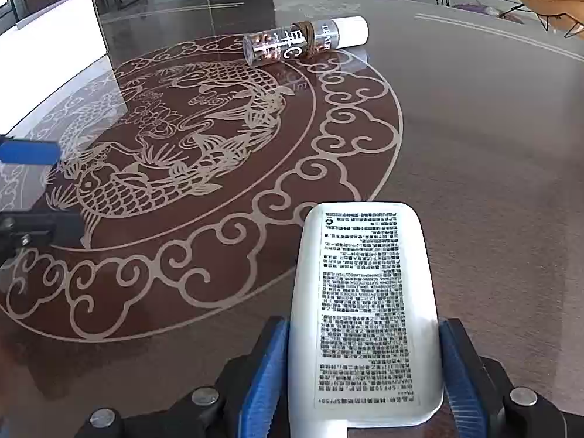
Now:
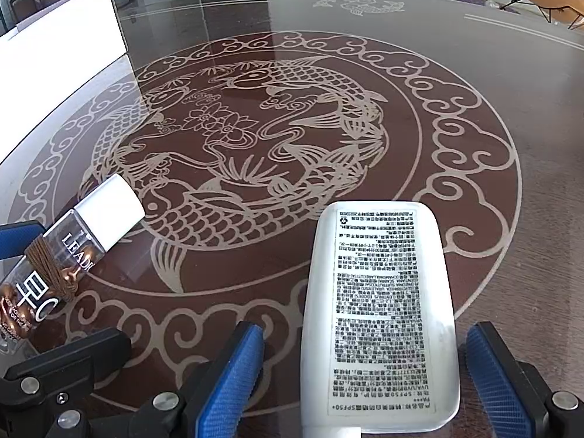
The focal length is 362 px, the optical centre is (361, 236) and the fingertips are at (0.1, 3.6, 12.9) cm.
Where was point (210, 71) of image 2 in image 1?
[163, 72]
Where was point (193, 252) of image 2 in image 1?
[104, 218]
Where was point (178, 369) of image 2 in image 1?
[73, 304]
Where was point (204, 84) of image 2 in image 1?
[155, 84]
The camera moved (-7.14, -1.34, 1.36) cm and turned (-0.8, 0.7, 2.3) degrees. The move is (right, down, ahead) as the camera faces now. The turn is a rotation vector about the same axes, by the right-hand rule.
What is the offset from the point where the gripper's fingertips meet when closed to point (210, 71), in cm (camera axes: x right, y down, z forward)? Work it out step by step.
Same point in image 1: (163, 72)
Lens distortion: too large to triangulate
Depth ≈ 26.4 cm
Right of the camera ≈ -12.8 cm
Down from the camera ≈ -14.0 cm
Offset = (right, down, depth) - fingertips = (-12.8, -14.0, 26.4) - (0.1, 3.6, 12.9) = (-12.9, -17.6, 13.5) cm
Between the fingers? no
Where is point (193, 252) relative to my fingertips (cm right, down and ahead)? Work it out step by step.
Same point in image 1: (104, 218)
Lens distortion: too large to triangulate
Depth ≈ 15.1 cm
Right of the camera ≈ -7.6 cm
Down from the camera ≈ 0.7 cm
Offset = (right, down, depth) - fingertips = (-7.6, 0.7, 15.1) - (0.1, 3.6, 12.9) = (-7.7, -2.9, 2.2) cm
Between the fingers? no
